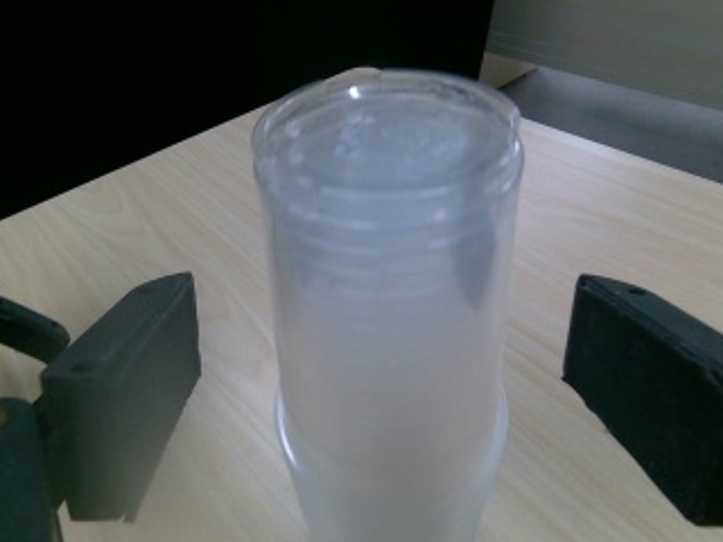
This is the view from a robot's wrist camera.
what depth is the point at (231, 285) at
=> Approximately 13.1 in.
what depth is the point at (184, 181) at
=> Approximately 17.2 in.
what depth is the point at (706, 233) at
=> Approximately 13.8 in.
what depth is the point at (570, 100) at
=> Approximately 76.2 in.
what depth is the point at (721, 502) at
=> Approximately 2.9 in.
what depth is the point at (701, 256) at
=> Approximately 13.2 in.
